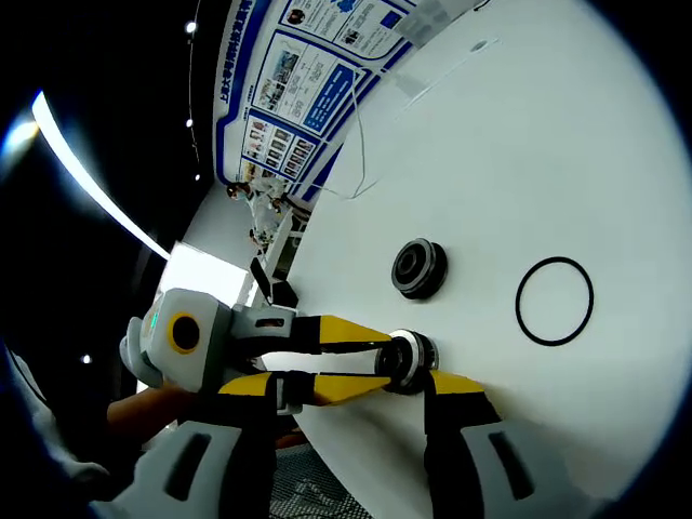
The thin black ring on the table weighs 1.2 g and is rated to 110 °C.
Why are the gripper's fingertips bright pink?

They aren't pink; they're yellow and black.

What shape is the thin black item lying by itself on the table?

It is a thin circular ring with an open middle.

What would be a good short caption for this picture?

Gripper handling a dark round part on a white table

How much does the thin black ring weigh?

1.2 g

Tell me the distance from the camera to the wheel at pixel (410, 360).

Roughly 12.2 centimetres.

